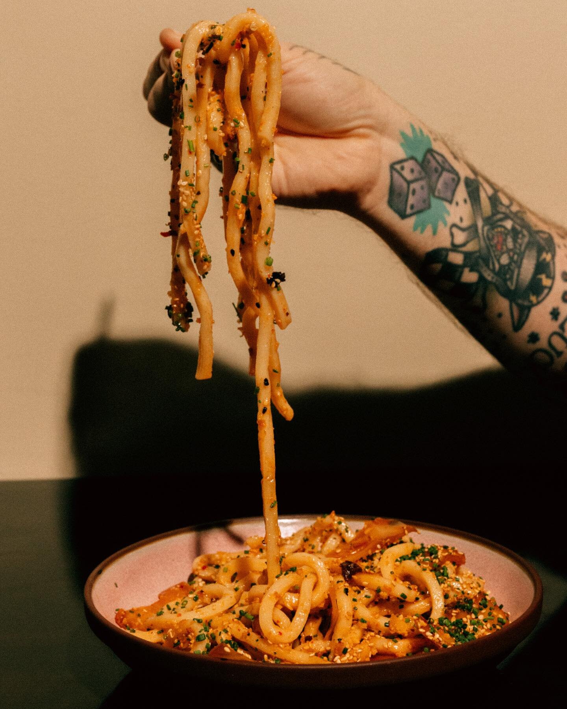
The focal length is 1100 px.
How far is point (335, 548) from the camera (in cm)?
59.7
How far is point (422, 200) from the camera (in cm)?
78.5
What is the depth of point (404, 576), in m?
0.573
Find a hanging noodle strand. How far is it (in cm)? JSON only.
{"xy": [244, 150], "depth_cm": 56.2}
